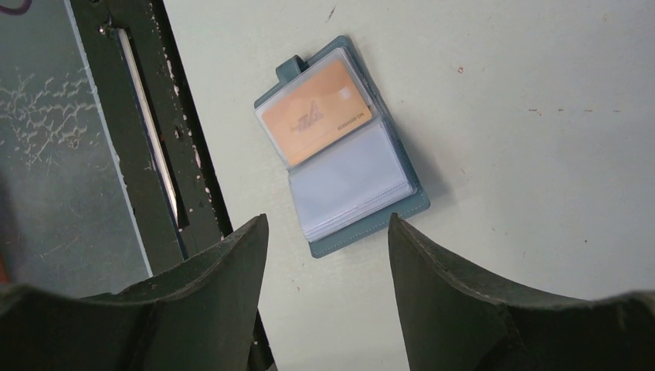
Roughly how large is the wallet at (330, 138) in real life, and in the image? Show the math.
Physical size ≈ 15.9 cm
Opposite edges: (294, 56), (372, 232)
Size in the image = √((372 − 294)² + (232 − 56)²) = 193 px
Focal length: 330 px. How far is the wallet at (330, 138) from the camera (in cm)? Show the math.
Depth = focal length × physical size ÷ size in the image = 330 × 15.9 ÷ 193 = 27.2 cm
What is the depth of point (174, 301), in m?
0.06
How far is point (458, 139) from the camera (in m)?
0.25
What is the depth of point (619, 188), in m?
0.21
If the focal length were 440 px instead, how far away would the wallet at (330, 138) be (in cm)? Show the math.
Depth = focal length × physical size ÷ size in the image = 440 × 15.9 ÷ 193 = 36.2 cm
